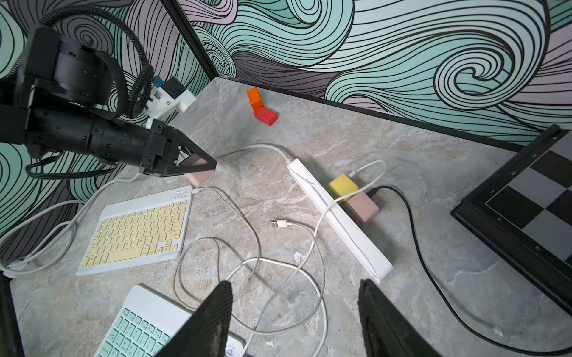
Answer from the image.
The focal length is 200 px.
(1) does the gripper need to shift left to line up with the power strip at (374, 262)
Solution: nope
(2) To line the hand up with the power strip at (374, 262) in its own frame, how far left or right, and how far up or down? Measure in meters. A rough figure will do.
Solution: 0.11 to the right, 0.12 down
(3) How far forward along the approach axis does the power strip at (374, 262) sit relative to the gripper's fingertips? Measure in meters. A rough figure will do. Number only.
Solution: 0.12
